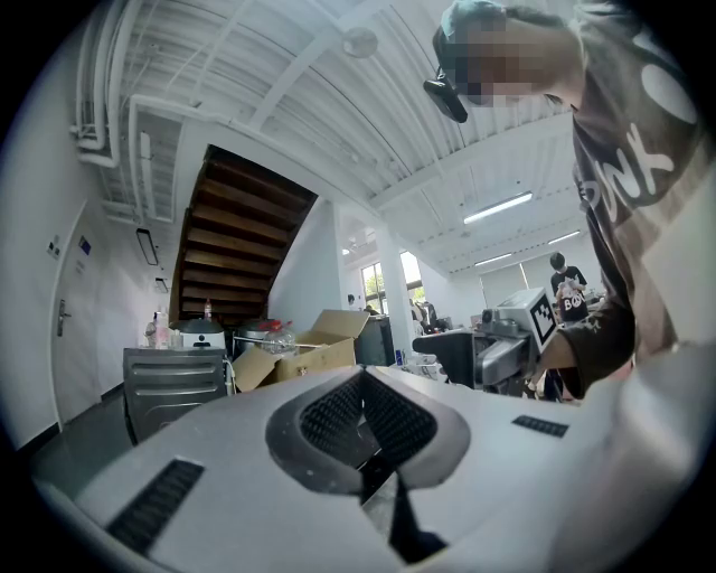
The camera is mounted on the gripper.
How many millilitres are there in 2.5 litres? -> There are 2500 millilitres in 2.5 litres.
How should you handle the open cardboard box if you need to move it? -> Support it from underneath or grip its side walls gently, rather than pulling on its loose flaps.
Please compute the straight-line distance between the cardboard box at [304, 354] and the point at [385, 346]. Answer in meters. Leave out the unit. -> 1.39
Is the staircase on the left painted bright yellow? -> No, the staircase is dark brown rather than bright yellow.
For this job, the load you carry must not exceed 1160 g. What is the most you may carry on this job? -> You may carry no more than 1160 g.
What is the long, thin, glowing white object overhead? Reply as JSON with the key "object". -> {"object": "ceiling light"}
